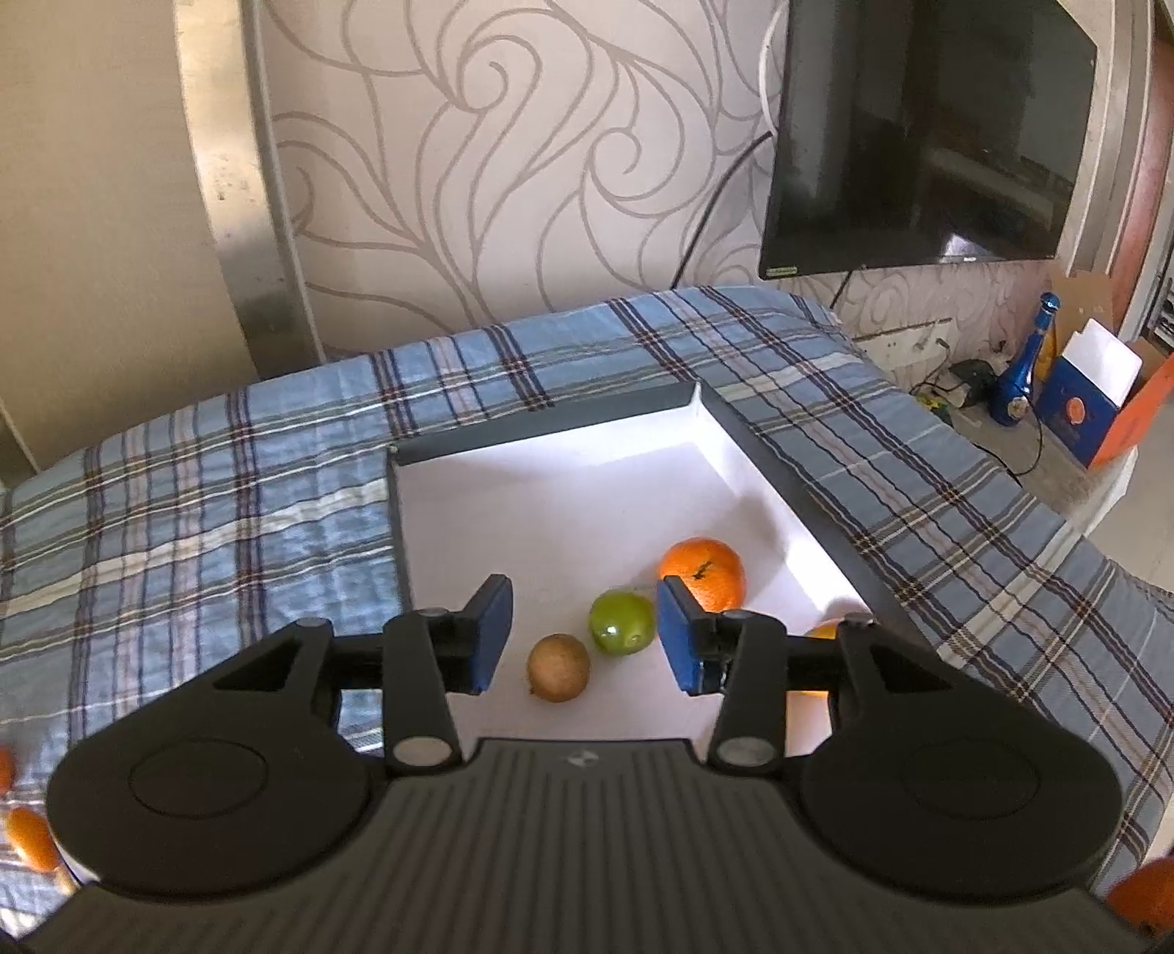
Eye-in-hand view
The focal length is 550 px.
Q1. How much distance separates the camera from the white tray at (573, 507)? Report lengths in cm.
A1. 27

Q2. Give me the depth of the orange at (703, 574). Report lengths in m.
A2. 0.20

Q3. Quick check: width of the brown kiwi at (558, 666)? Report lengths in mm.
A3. 23

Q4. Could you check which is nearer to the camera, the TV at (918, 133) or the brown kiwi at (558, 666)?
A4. brown kiwi

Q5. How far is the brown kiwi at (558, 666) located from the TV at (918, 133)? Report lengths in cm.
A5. 68

